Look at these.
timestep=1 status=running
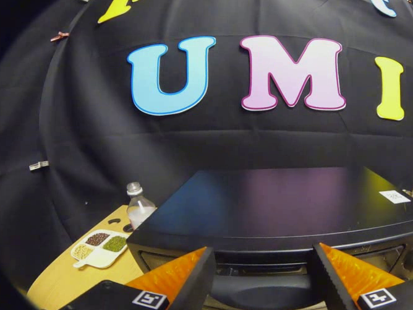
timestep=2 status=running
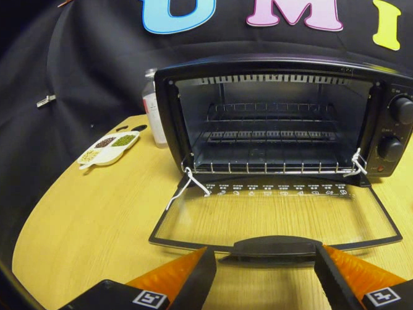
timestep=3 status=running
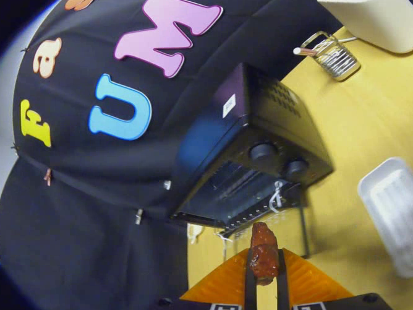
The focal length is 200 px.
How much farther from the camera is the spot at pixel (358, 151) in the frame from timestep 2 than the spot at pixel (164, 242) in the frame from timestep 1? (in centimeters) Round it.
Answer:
5 cm
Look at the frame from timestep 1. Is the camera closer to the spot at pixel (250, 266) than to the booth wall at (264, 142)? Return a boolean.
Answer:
true
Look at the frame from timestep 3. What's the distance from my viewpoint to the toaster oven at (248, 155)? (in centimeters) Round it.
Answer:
25 cm
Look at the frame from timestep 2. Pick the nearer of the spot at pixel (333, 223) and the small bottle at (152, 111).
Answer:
the spot at pixel (333, 223)
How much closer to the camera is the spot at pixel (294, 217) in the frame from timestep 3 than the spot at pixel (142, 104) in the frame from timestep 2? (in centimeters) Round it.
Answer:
42 cm
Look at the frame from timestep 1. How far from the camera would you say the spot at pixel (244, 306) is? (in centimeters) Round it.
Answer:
10 cm
